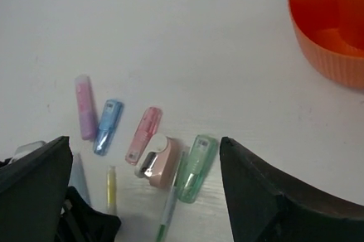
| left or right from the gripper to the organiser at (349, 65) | right |
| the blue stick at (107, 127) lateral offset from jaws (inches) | left: 2.7 |
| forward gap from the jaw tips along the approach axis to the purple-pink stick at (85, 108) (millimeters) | 241 |
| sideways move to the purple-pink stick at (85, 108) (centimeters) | left: 10.8 |
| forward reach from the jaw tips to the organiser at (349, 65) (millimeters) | 128 |
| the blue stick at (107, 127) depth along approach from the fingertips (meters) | 0.201 |
